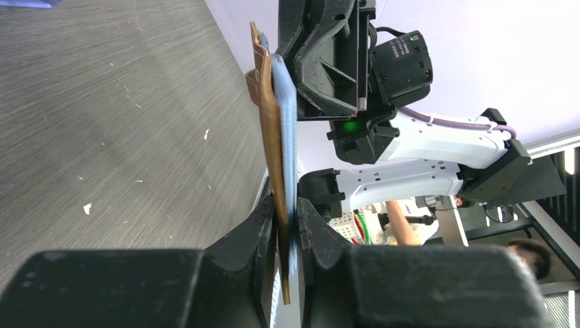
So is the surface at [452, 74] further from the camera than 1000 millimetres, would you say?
No.
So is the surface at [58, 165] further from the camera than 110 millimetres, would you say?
Yes.
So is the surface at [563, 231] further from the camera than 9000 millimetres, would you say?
No.
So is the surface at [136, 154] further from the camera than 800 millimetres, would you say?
No.
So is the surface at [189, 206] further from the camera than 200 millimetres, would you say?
Yes.
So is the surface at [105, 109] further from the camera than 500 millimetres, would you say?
No.
